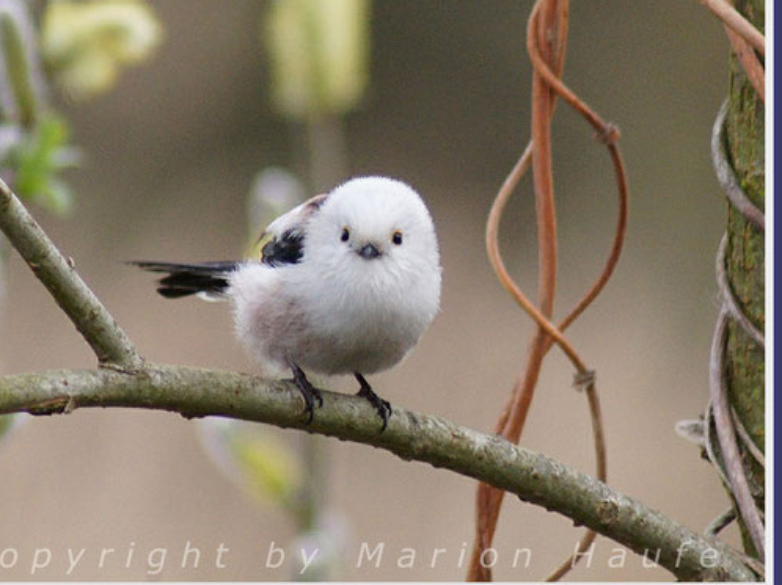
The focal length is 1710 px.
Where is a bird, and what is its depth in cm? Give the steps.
Pixel: (328, 286)
Opposite edges: (162, 295), (438, 257)
Span in pixels = √((438 − 162)² + (295 − 257)²) = 279 px
Physical span ≈ 7.8 cm
Depth = focal length × physical span ÷ span in pixels = 1710 × 7.8 ÷ 279 = 47.8 cm
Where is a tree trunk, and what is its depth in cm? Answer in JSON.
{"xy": [748, 253], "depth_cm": 43.5}
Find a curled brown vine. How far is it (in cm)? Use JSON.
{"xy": [548, 333], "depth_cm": 43.3}
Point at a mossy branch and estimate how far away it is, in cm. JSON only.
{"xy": [281, 397], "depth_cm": 42.2}
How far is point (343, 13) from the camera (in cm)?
43.7
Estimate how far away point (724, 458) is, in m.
0.44
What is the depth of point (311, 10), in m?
0.43
